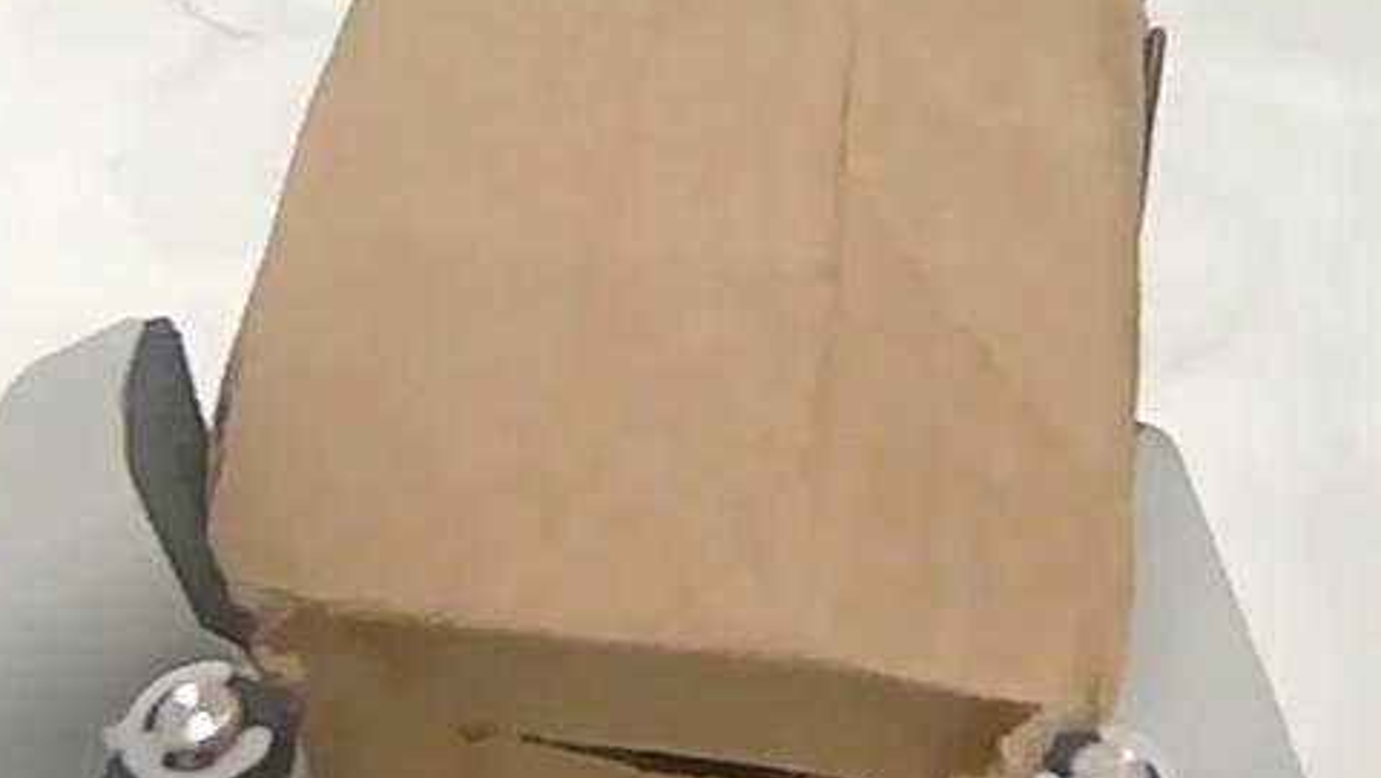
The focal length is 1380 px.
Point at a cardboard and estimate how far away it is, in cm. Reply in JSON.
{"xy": [690, 377], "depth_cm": 10.8}
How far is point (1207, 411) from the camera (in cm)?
22.0
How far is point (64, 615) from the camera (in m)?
0.09
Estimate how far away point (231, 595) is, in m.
0.10
